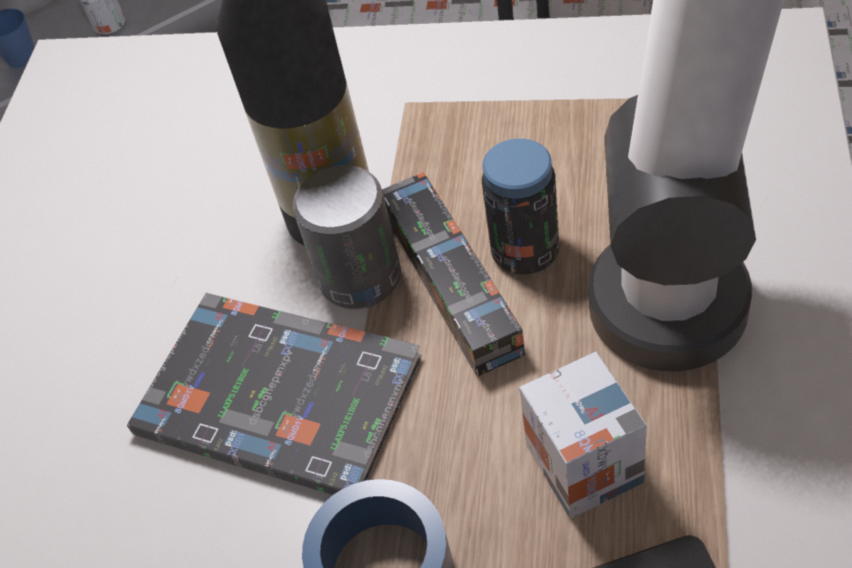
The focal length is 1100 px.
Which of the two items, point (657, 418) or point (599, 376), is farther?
point (657, 418)

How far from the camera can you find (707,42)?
640 mm

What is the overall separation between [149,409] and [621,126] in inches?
17.36

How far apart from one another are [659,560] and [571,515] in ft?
0.233

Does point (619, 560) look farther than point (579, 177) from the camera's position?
No

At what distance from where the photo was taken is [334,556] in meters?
0.806

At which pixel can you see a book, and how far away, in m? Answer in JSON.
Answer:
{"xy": [278, 393], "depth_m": 0.893}

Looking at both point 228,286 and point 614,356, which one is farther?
point 228,286

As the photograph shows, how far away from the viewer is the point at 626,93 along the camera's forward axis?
42.27 inches

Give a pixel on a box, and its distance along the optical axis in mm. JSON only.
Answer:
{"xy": [584, 434], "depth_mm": 752}

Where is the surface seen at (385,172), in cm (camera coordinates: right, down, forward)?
(-3.9, -10.7, 105.2)

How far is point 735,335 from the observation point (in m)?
0.863

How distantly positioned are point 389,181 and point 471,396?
257 millimetres

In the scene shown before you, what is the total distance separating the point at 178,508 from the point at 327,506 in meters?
0.144

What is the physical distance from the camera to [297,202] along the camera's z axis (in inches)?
34.98

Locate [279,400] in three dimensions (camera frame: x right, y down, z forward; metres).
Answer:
(-0.119, 0.095, 0.889)

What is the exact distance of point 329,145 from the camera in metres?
0.908

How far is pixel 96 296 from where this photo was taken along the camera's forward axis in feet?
3.296

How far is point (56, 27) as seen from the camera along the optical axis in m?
2.290
